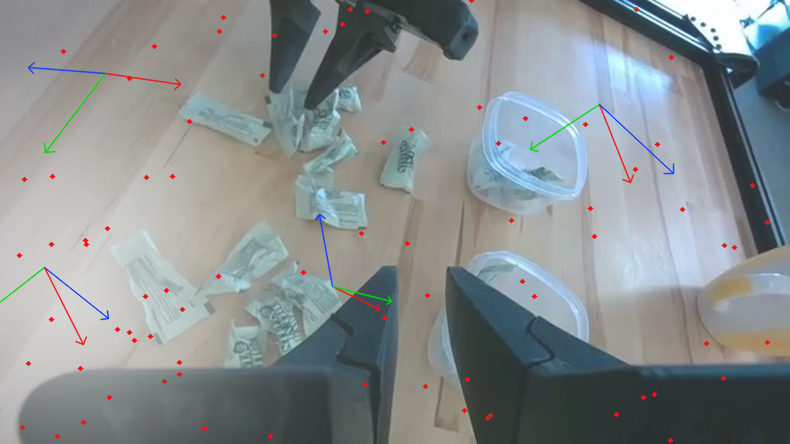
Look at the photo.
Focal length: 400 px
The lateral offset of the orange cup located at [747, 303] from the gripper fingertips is twenty-seven centimetres right.
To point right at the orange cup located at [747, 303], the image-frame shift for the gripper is down.
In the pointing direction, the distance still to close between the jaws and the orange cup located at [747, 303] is eighteen centimetres.
